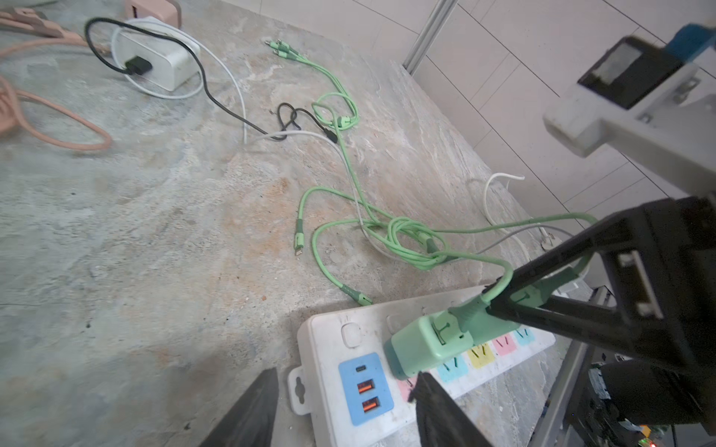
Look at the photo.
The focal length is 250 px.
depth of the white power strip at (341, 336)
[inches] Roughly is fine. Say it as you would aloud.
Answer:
seven inches
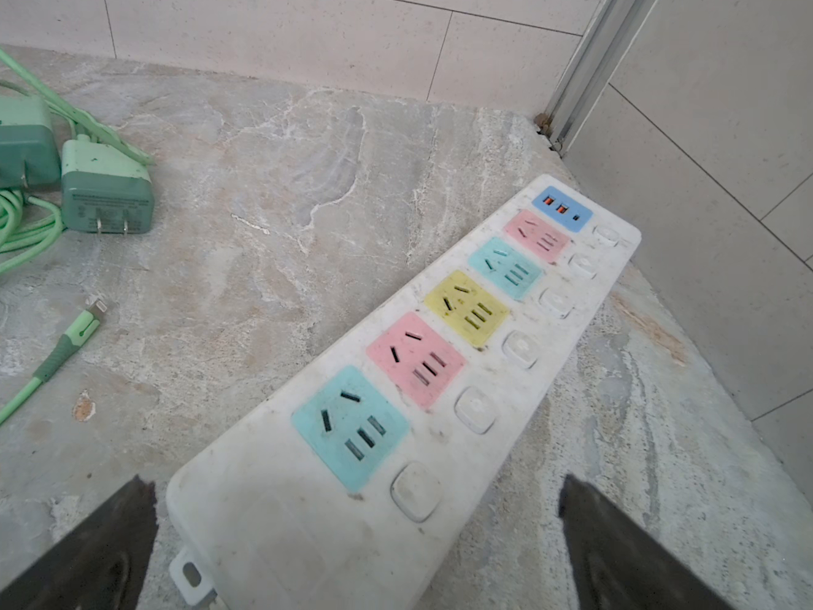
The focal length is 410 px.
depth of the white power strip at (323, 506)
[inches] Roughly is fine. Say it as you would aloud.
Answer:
six inches
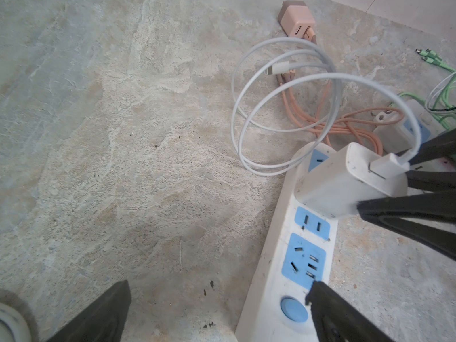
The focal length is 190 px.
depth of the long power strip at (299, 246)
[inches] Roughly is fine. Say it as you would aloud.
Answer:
six inches
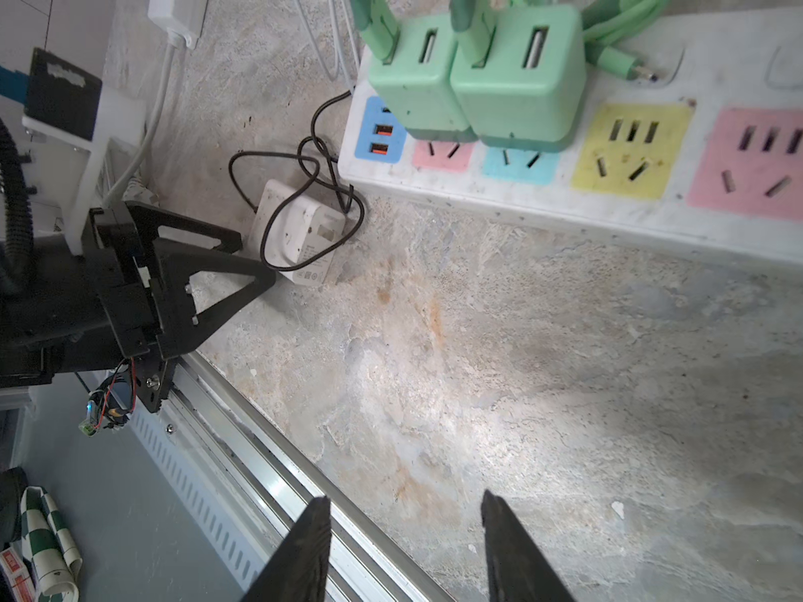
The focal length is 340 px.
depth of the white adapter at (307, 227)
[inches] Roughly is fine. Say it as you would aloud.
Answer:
nine inches
